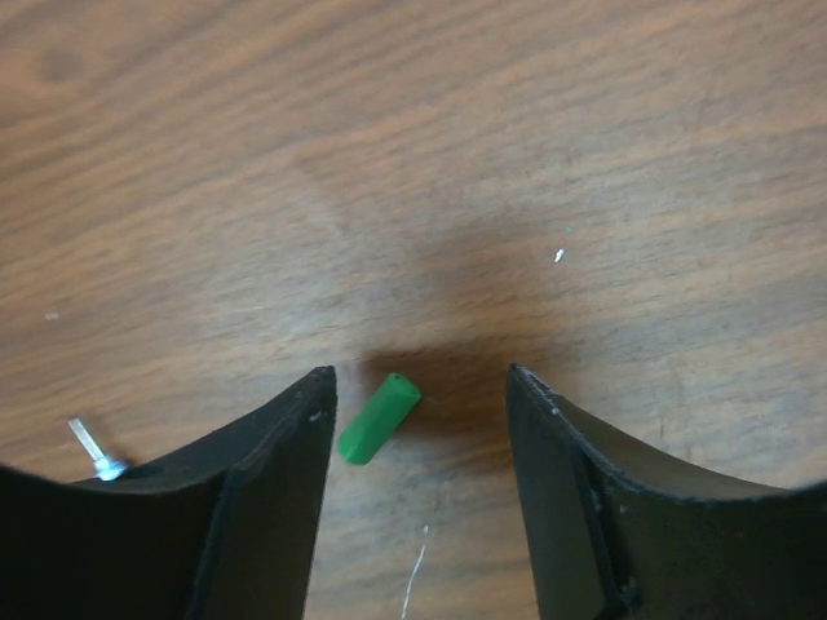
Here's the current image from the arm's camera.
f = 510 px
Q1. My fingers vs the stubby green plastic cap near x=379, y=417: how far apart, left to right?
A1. 1.2 centimetres to the left

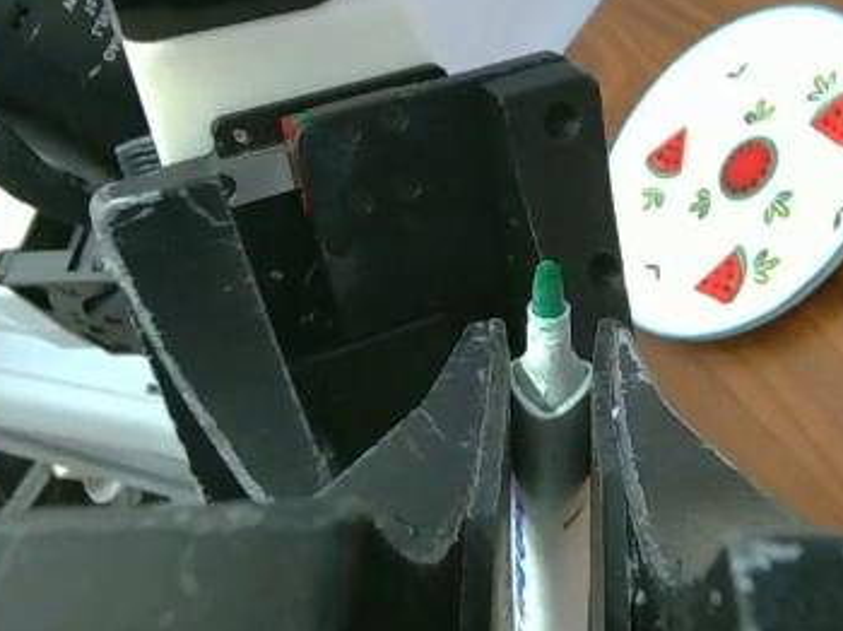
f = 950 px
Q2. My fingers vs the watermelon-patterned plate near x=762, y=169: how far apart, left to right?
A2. 11.1 centimetres to the right

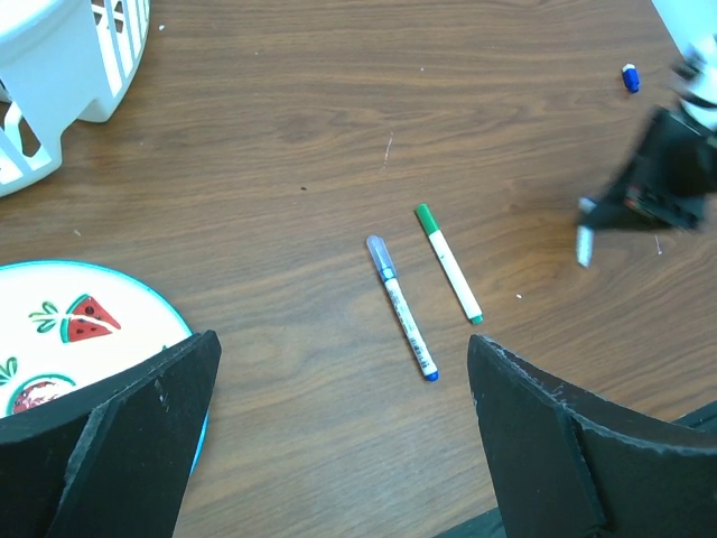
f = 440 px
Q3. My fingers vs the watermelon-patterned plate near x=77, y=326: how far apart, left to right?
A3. 19.3 centimetres to the left

